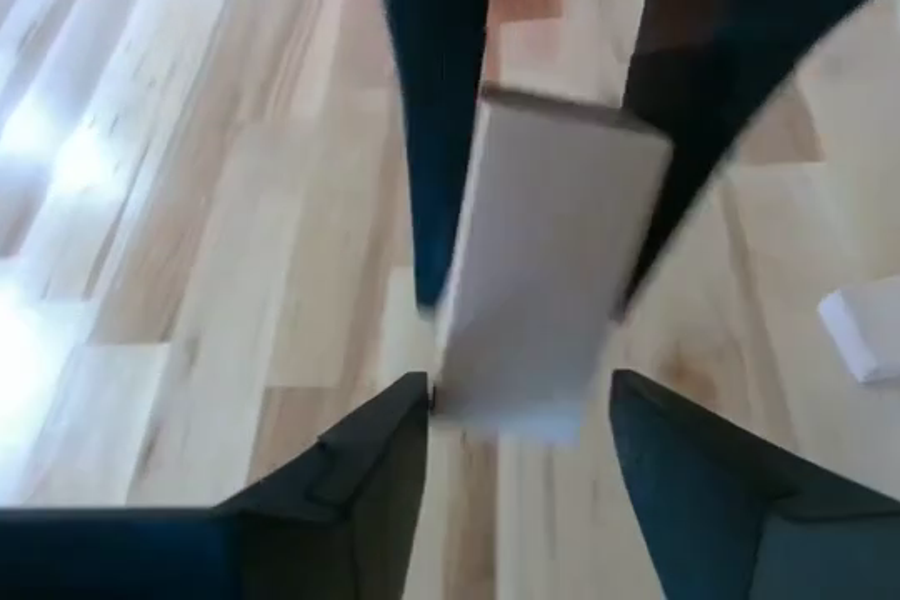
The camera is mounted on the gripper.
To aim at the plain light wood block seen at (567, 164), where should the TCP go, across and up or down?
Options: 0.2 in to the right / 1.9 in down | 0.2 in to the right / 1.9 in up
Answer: 0.2 in to the right / 1.9 in up
